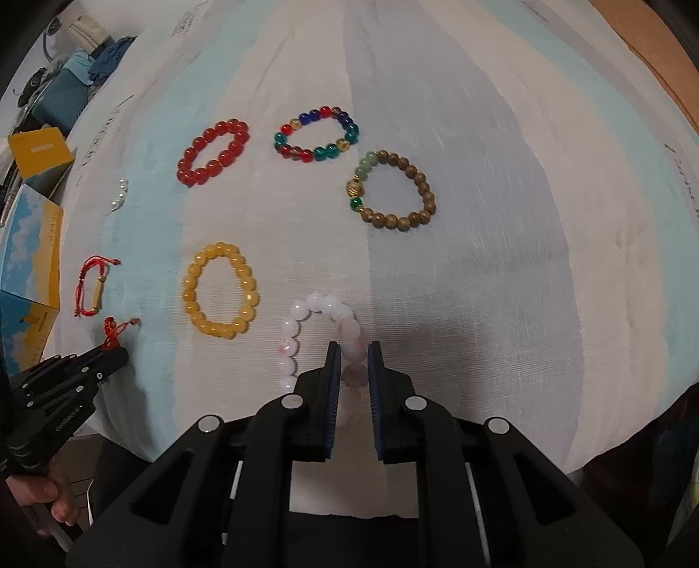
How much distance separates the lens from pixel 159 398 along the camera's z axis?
0.513 ft

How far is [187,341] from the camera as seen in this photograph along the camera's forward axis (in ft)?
0.537

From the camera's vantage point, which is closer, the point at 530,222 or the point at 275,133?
the point at 530,222

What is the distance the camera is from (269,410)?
0.069 m

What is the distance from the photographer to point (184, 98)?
249mm

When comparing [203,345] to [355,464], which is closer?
[355,464]

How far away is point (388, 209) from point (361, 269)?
0.144ft

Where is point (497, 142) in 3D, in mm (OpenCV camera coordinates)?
(114, -115, 174)

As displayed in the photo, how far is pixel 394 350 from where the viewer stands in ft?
0.494

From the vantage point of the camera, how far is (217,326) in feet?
0.528

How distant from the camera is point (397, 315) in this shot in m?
0.154

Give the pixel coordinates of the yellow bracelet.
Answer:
(220, 290)

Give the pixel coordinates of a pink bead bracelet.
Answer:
[321,336]

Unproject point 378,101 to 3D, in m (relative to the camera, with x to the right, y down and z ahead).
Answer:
(0.019, -0.159, 0.194)

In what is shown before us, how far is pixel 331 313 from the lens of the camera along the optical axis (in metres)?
0.156

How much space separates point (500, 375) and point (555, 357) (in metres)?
0.045

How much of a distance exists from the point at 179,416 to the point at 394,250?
7.76 inches

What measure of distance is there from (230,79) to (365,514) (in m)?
0.460

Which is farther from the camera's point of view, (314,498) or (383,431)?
(314,498)
